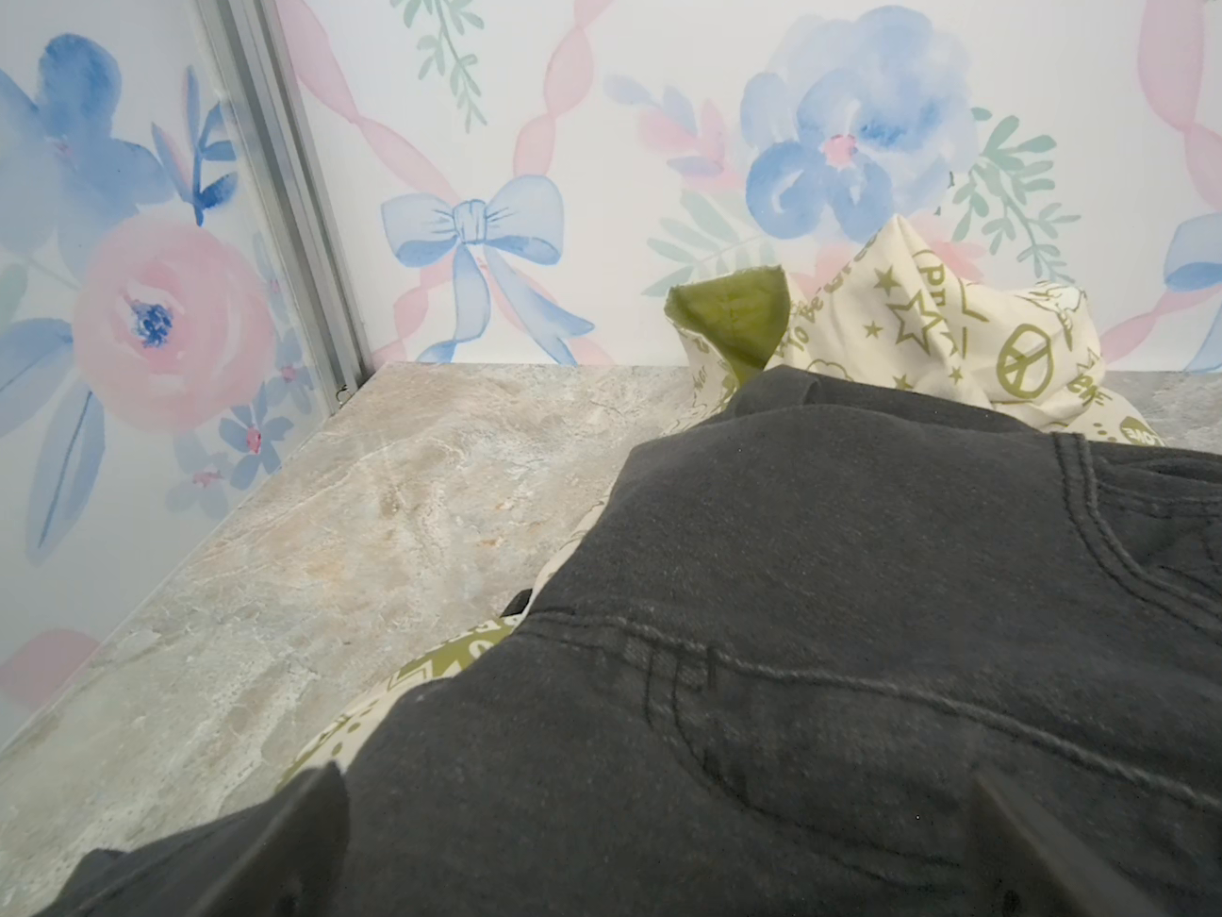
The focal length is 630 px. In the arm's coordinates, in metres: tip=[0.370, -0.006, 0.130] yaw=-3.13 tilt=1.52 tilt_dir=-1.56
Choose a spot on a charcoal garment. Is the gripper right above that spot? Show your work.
Charcoal garment: at (880, 592)
Going straight down, the gripper lands at: (651, 903)
Gap right in the image ≈ 0.061 m
Gap up in the image ≈ 0.066 m
Image right, in the arm's axes = (cos(yaw), sin(yaw)) = (cos(-3.13), sin(-3.13)) = (-1.000, -0.012)
Image up, in the arm's axes = (-sin(yaw), cos(yaw)) = (0.012, -1.000)
Move = gap right × image right + gap up × image up = 0.061 × (-1.000, -0.012) + 0.066 × (0.012, -1.000) = (-0.060, -0.067) m
New position = tip + move = (0.370, -0.006) + (-0.060, -0.067) = (0.310, -0.073) m
Distance to move = √((-0.060)² + (-0.067)²) = 0.090 m
Lined up (within 0.02 m)? 0.090 ≥ 0.02, so no
